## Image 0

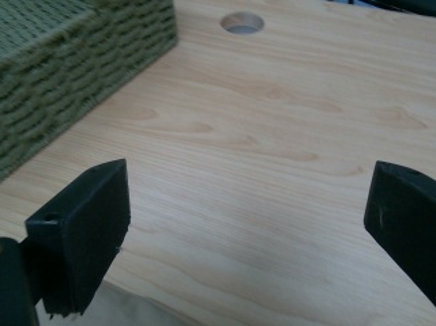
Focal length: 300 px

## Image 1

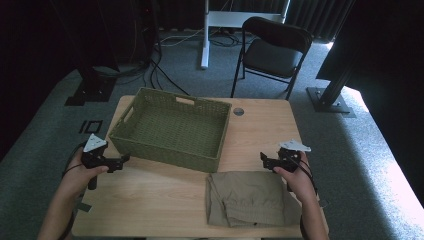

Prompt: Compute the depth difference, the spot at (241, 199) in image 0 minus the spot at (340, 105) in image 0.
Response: -5.0 cm.

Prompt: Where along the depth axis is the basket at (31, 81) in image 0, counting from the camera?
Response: 19.7 cm.

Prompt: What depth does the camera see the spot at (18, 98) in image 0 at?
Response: 19.5 cm.

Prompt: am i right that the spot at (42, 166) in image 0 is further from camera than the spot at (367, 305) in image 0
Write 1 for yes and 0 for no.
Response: 1

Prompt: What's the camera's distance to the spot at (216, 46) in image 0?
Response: 30.6 cm.

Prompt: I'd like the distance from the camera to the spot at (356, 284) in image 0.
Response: 16.7 cm.

